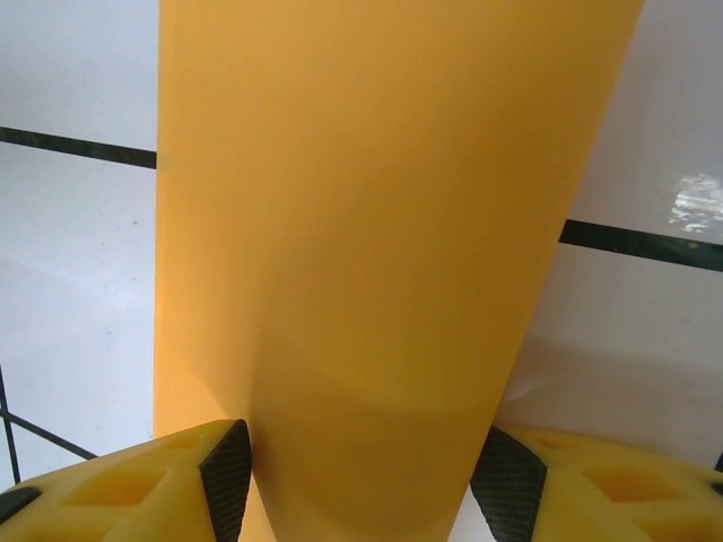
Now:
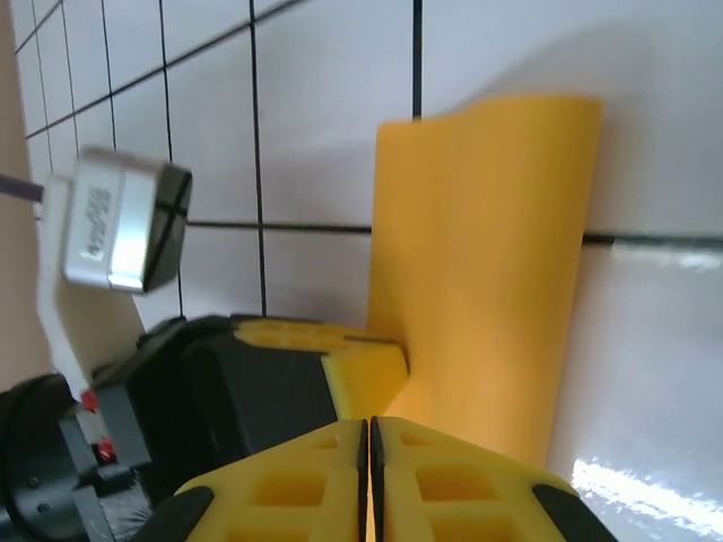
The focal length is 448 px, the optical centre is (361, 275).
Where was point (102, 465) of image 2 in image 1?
out of view
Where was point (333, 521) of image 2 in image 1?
on the gripper
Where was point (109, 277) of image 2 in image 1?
out of view
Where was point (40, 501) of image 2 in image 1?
out of view
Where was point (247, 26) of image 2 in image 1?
out of view
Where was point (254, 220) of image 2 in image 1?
out of view
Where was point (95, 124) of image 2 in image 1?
out of view
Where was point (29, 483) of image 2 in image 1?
out of view
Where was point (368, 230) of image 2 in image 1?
[150, 160]
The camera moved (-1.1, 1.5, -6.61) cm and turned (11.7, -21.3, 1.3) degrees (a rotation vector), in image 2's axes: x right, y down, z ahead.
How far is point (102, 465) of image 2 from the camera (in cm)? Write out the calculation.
Same point in image 1: out of view, so can't triangulate
Depth ≈ 12.0 cm
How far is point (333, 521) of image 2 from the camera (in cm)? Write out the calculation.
Same point in image 1: it moves with the camera, so can't triangulate
Depth ≈ 5.6 cm
